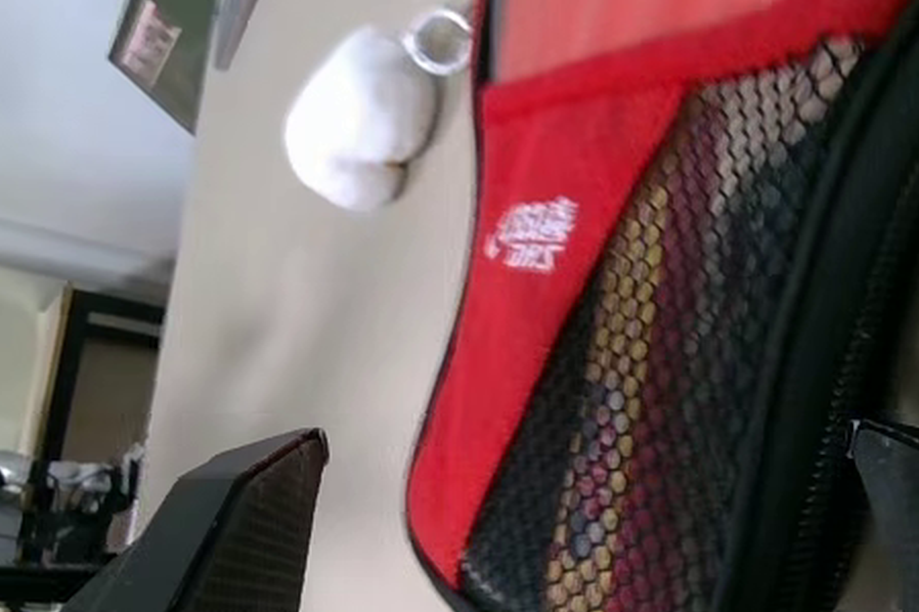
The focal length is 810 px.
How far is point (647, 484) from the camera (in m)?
0.13
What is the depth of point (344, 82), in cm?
26.6
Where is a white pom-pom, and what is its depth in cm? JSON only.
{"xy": [361, 115], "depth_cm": 26.8}
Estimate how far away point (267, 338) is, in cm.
40.8
